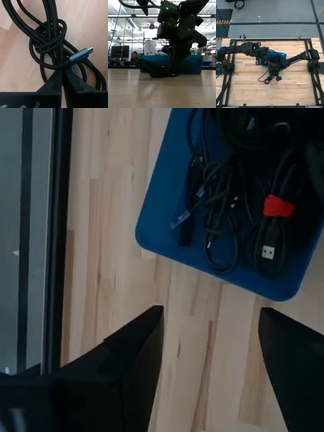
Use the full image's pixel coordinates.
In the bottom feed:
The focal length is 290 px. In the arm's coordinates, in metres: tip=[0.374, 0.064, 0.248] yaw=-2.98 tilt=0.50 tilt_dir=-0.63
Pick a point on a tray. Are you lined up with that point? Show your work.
Tray: at (161, 234)
Where the gripper would land: (271, 290)
Error right in the image ~ -0.132 m
Error up in the image ~ 0.065 m
Image right, in the arm's axes = (cos(yaw), sin(yaw)) = (cos(-2.98), sin(-2.98)) = (-0.987, -0.161)
Image up, in the arm's axes = (-sin(yaw), cos(yaw)) = (0.161, -0.987)
Move = error right * image right + error up * image up = -0.132 * (-0.987, -0.161) + 0.065 * (0.161, -0.987) = (0.141, -0.043) m
New position = tip + move = (0.374, 0.064) + (0.141, -0.043) = (0.515, 0.021) m
Distance to move = sqrt(0.141**2 + (-0.043)**2) = 0.147 m
Lined up (within 0.02 m)? 0.147 >= 0.02, so no
